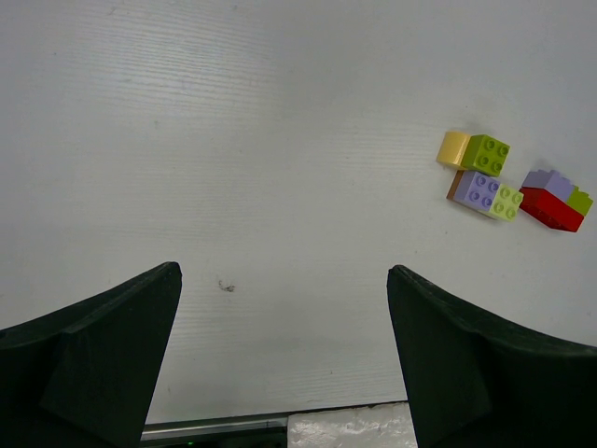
Q1. If you covered the right half of this photo with your hand, would most of the small yellow plastic brick at (454, 144) still be visible?
A1. No

Q2. With col = 1 - int(2 * x / width), which index would the small yellow plastic brick at (454, 144) get, column 1 or column 0?
A2. Column 0

Q3. Would taping a card over the right half of the image leave the lime brick at (486, 153) mostly uncovered?
A3. No

